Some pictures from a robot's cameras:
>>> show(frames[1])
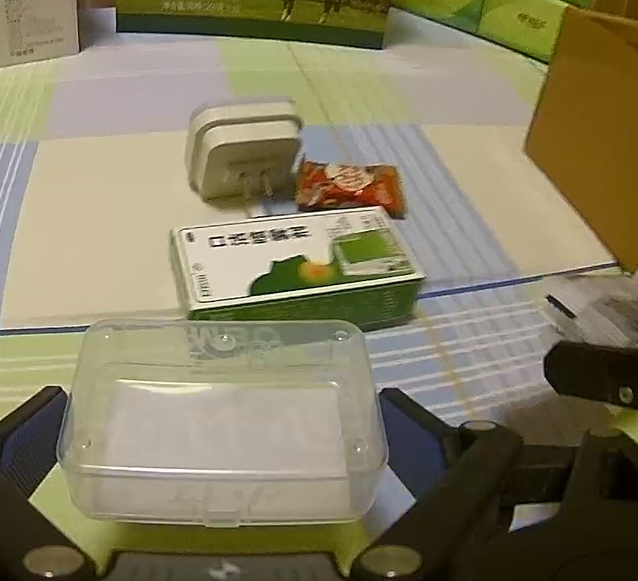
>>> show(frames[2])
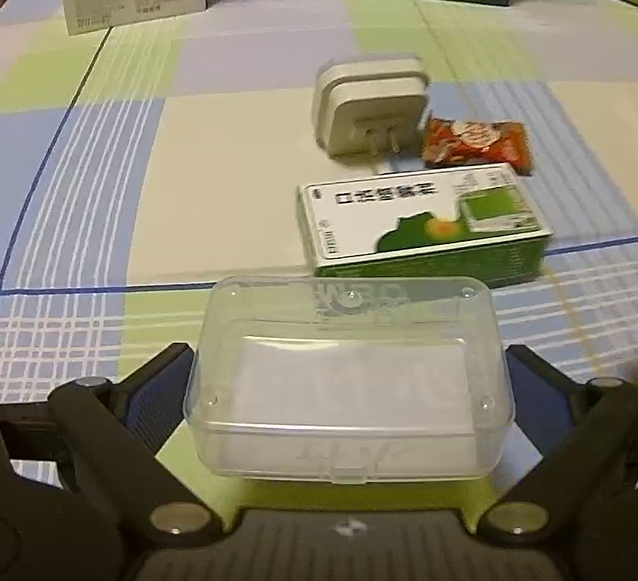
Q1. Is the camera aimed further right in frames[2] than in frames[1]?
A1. no

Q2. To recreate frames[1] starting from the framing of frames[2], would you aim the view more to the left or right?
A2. right

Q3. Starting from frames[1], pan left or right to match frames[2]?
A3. left

